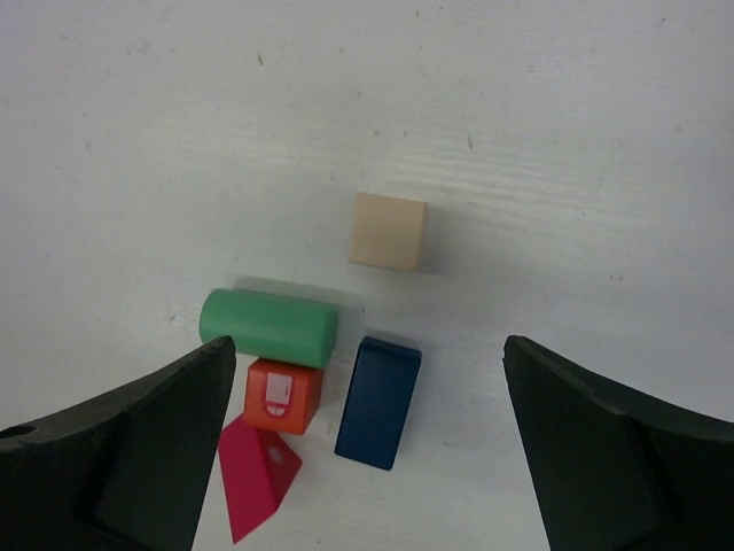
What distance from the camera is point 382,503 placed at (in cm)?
23.8

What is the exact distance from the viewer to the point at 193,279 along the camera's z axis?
9.18 inches

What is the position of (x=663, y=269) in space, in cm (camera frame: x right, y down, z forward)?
(13.1, -0.6, 20.4)

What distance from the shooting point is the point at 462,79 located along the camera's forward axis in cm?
20.3

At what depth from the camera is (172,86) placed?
0.220 metres

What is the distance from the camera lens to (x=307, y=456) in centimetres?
23.9

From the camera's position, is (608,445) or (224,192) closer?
(608,445)

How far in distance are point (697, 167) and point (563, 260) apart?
0.226 ft

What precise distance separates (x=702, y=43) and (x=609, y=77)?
39 millimetres

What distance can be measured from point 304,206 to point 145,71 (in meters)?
0.104

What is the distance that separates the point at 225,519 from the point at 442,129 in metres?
0.237

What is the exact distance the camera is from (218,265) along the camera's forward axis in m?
0.230

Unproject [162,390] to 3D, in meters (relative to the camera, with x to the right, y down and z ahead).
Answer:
(-0.047, 0.024, 0.098)

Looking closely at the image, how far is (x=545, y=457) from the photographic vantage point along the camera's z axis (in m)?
0.115

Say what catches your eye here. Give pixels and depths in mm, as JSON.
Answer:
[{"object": "plain tan cube", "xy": [388, 232], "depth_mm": 189}, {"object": "orange-red cube", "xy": [281, 395], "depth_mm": 204}, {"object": "magenta wedge", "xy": [259, 472], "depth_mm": 214}, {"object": "dark blue rectangular block", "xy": [379, 402], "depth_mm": 215}]

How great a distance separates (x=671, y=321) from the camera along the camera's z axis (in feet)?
0.679

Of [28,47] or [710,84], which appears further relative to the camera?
[28,47]

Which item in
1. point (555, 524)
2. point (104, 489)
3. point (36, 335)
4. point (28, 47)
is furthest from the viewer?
point (36, 335)
